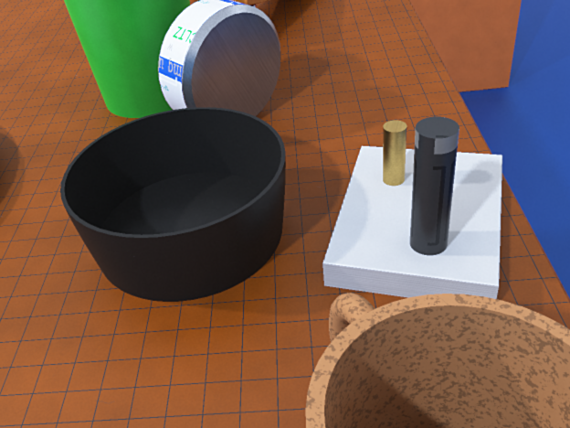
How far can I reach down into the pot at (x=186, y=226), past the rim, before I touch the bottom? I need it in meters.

0.042 metres

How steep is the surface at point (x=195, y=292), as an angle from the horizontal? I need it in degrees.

81 degrees

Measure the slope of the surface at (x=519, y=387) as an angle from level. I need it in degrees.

89 degrees

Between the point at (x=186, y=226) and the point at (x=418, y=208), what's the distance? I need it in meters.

0.131 metres

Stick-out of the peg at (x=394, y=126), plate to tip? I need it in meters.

0.034 metres

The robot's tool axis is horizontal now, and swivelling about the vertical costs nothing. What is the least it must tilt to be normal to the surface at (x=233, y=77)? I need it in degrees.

0 degrees

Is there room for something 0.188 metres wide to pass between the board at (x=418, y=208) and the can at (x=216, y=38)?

no

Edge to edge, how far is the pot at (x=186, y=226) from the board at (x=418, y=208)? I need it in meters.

0.028 metres

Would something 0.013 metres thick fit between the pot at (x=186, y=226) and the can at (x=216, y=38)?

yes

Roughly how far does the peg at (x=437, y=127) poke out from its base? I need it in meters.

0.064 metres

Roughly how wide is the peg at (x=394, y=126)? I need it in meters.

0.012 metres

